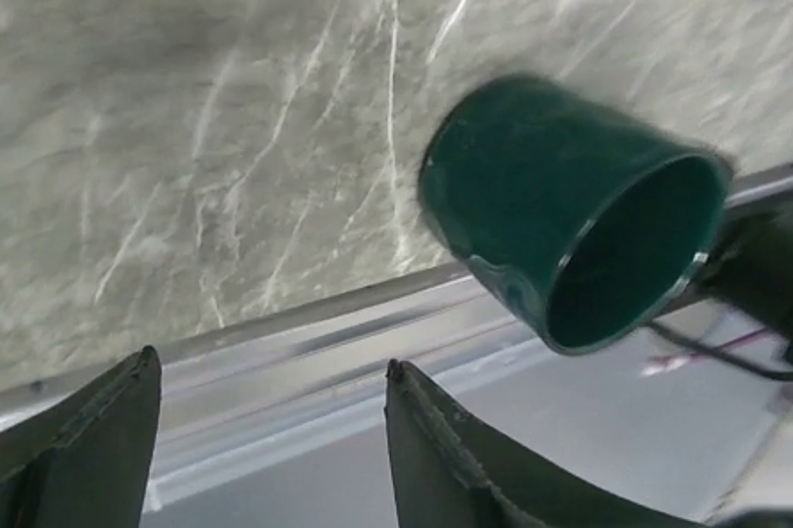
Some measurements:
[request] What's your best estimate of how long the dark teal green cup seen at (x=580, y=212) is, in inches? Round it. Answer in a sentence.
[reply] End to end, the dark teal green cup seen at (x=580, y=212) spans about 5 inches.
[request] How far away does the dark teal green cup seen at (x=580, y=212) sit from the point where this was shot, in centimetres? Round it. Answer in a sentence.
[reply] The dark teal green cup seen at (x=580, y=212) appears at a camera distance of 23 centimetres.
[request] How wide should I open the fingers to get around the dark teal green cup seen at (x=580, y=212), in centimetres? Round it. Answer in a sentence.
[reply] For the dark teal green cup seen at (x=580, y=212), the width is 8 centimetres.
